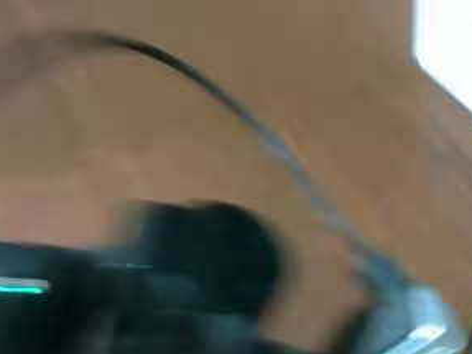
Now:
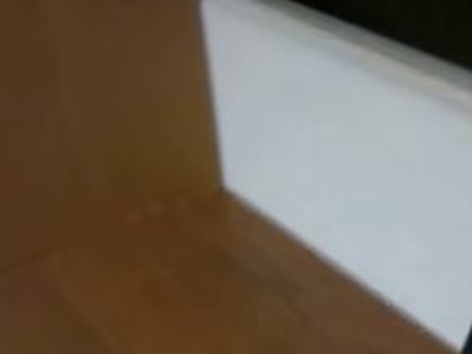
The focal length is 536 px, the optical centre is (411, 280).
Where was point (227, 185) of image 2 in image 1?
[415, 57]
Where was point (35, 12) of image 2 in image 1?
out of view
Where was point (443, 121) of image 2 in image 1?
out of view
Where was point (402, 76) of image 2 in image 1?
out of view
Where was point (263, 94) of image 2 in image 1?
out of view
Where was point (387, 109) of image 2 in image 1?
out of view
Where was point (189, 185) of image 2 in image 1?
[381, 50]
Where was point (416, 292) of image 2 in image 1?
out of view
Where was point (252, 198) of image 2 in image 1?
[441, 70]
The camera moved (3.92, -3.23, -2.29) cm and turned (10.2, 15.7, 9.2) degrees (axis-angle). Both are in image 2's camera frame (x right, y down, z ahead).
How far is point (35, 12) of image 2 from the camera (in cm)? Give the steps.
Match in image 1: out of view, so can't triangulate
Estimated depth: about 71.6 cm
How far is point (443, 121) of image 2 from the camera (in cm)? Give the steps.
Match in image 1: out of view, so can't triangulate
Estimated depth: about 64.7 cm
